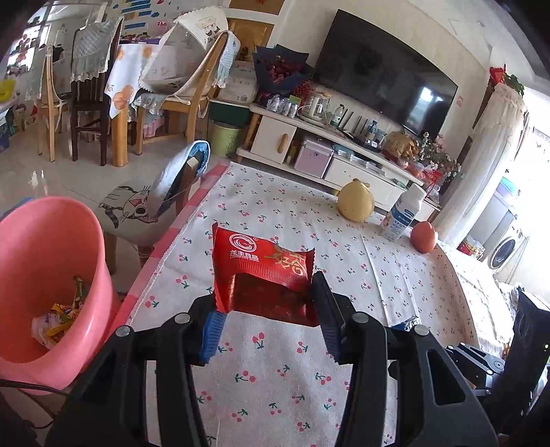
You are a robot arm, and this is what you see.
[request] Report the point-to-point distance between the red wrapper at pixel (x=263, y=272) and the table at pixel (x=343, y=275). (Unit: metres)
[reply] 0.227 metres
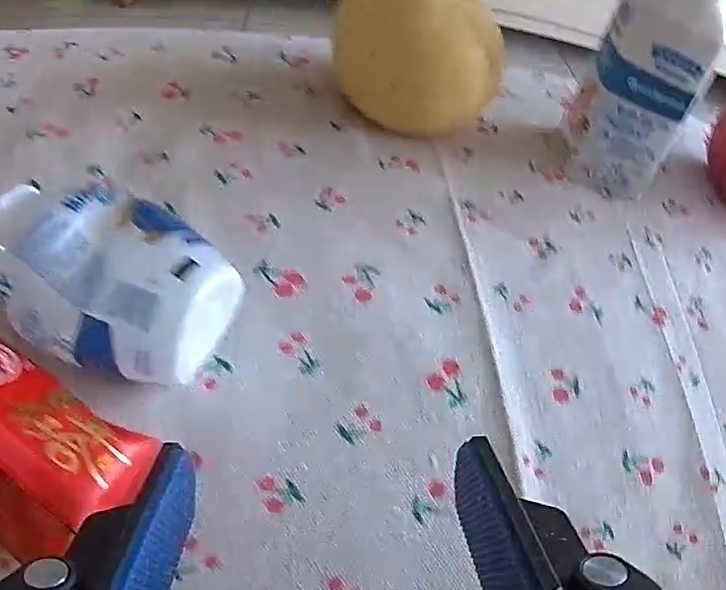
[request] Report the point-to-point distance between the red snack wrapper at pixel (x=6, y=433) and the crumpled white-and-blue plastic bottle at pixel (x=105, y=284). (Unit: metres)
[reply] 0.049 metres
